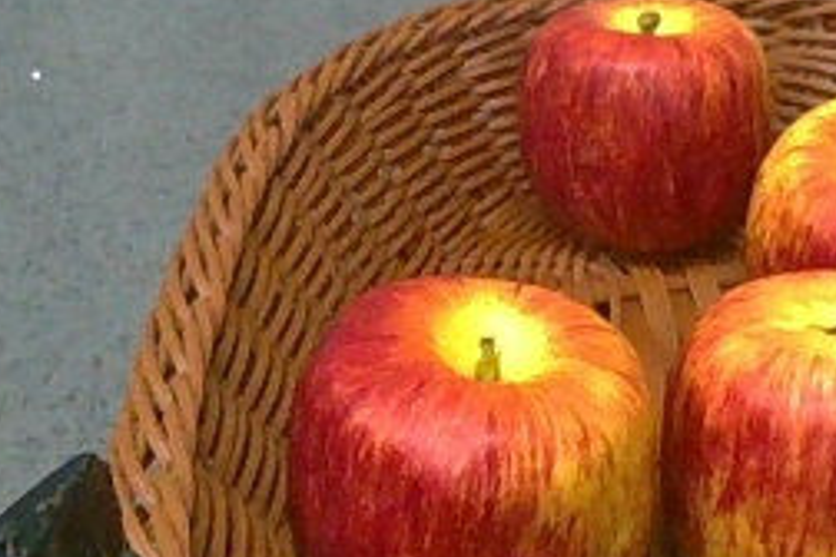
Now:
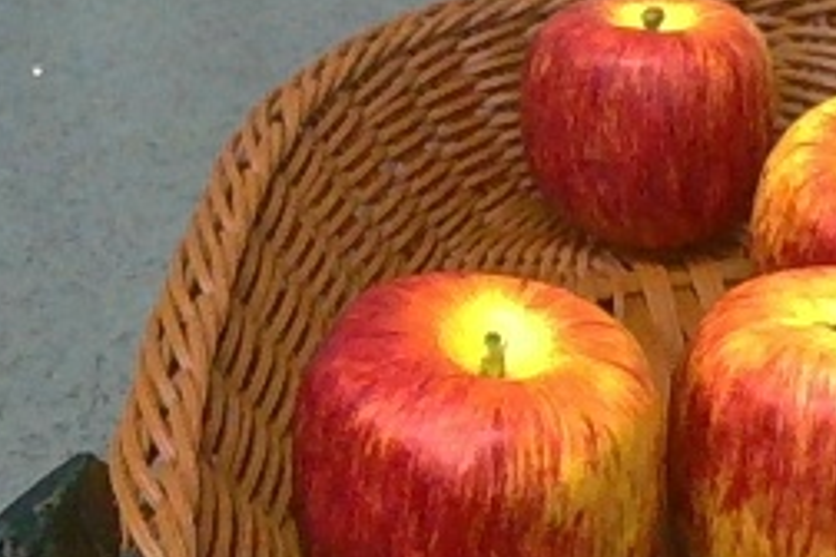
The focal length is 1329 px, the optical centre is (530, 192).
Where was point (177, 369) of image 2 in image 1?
[173, 373]
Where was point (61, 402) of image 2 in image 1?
[58, 406]
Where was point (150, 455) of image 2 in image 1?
[146, 459]
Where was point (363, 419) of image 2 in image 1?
[357, 423]
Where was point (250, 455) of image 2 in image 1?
[245, 458]
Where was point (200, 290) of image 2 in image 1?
[197, 293]
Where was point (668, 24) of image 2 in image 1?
[664, 28]
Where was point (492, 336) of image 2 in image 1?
[487, 340]
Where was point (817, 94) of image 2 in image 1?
[813, 98]
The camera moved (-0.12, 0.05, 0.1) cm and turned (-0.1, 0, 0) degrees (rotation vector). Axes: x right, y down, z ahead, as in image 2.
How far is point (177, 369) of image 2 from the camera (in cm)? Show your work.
Match in image 1: (173, 373)
Lens distortion: small
With the camera's turn undone = (173, 373) rotated by (0.1, 0, 0) degrees = (173, 371)
Shift in x = 173 − 177 = -4 px, too small to triangulate
Estimated depth ≈ 24.8 cm
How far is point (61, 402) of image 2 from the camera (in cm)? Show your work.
Match in image 1: (58, 406)
Lens distortion: small
With the camera's turn undone = (58, 406) rotated by (0.1, 0, 0) degrees = (58, 404)
Shift in x = 58 − 61 = -3 px, too small to triangulate
Estimated depth ≈ 33.6 cm
